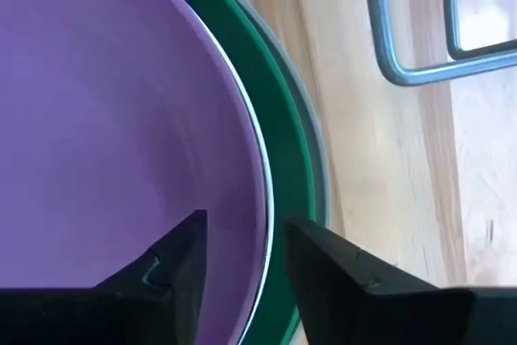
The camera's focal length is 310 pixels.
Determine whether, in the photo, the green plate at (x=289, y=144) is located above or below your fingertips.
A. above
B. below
A
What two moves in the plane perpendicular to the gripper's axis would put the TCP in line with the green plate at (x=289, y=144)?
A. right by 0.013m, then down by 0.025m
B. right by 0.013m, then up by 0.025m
B
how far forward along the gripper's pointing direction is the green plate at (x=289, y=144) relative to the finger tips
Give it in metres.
0.015m
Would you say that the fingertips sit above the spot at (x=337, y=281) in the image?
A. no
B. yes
B
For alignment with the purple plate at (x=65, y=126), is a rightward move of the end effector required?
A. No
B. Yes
A
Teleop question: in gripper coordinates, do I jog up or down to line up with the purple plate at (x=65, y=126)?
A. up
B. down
A
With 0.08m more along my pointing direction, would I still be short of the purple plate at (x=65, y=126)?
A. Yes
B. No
B
